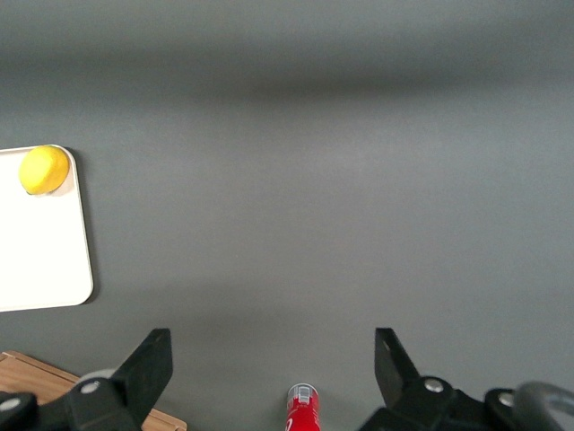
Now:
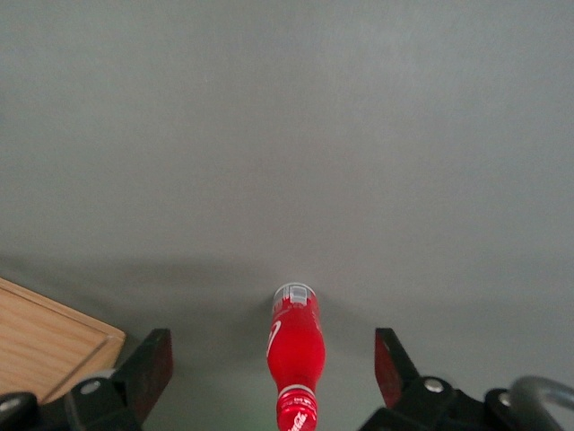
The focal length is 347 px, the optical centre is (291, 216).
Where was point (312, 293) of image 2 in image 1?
[315, 391]
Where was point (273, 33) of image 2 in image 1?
[277, 227]
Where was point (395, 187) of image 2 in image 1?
[364, 316]
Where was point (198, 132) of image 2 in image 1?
[233, 289]
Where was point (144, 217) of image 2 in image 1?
[199, 344]
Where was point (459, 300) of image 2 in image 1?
hidden
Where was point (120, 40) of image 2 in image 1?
[182, 237]
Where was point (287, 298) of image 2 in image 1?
[296, 398]
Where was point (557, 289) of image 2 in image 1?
[487, 378]
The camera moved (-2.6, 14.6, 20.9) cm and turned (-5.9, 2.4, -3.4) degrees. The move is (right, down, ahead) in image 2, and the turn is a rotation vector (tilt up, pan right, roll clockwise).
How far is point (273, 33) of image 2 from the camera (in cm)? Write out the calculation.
Same point in image 1: (277, 227)
Lens distortion: small
With the camera's turn undone = (277, 227) rotated by (5.9, -2.4, 3.4) degrees = (263, 190)
Parallax in y = 190 − 33 = 157 px
Pixels from centre = 190 − 216 = -26 px
Depth = (focal length × move down − pixels from centre × move ahead) / parallax = (347 × 14.6 − (-26) × 20.9) / 157 = (5066.2 − (-543.4)) / 157 = 5609.6 / 157 = 35.7 cm
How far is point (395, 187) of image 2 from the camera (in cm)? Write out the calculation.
Same point in image 1: (364, 316)
Lens distortion: small
With the camera's turn undone = (364, 316) rotated by (5.9, -2.4, 3.4) degrees = (343, 281)
Parallax in y = 281 − 187 = 94 px
Pixels from centre = 281 − 216 = 65 px
Depth = (focal length × move down − pixels from centre × move ahead) / parallax = (347 × 14.6 − 65 × 20.9) / 94 = (5066.2 − 1358.5) / 94 = 3707.7 / 94 = 39.4 cm
